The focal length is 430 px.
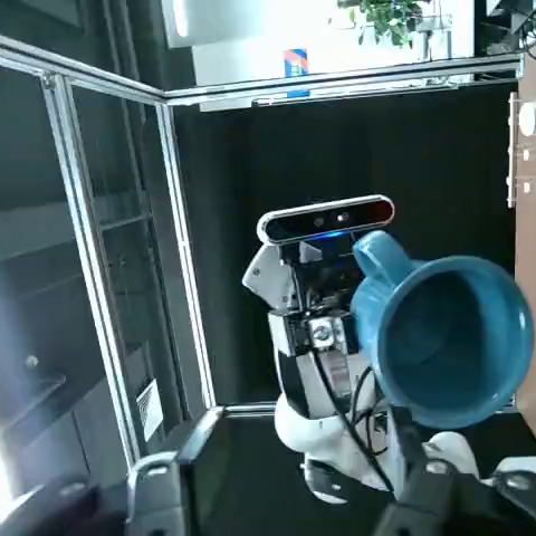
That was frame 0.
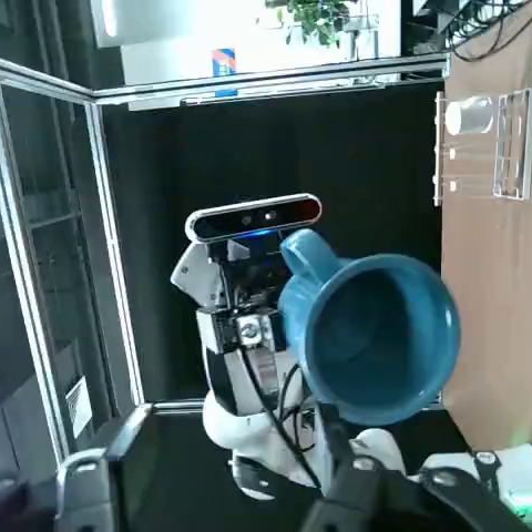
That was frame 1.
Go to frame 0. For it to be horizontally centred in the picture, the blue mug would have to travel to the left.
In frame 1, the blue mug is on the right.
